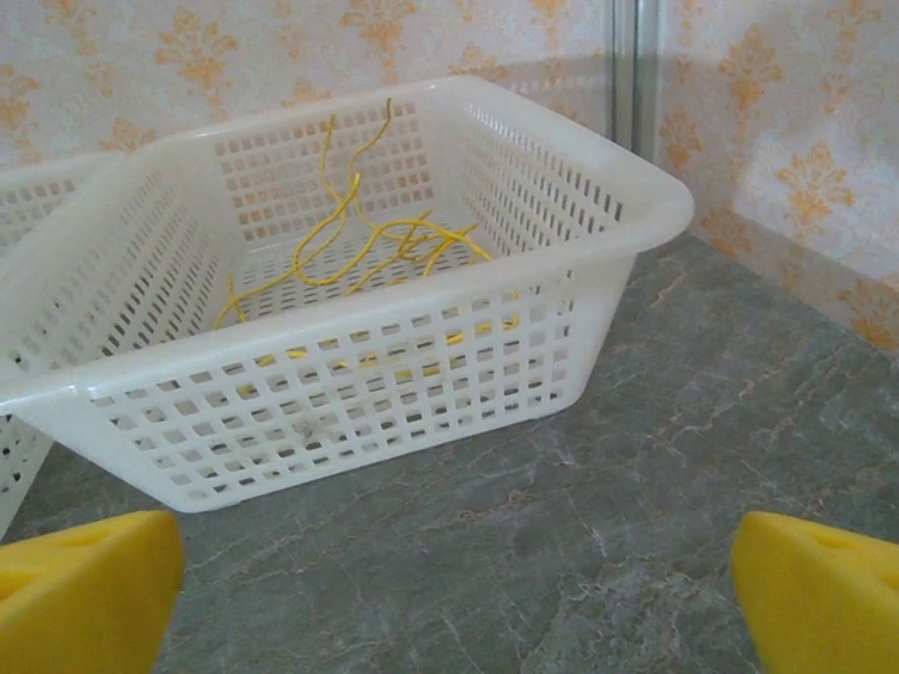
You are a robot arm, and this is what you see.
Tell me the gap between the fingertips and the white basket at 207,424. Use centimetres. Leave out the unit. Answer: 13.3
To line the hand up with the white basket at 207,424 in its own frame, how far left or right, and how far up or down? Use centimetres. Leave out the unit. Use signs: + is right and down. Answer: -8.8, 4.1
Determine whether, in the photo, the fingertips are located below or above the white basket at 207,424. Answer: below
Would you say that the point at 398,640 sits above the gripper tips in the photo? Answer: no
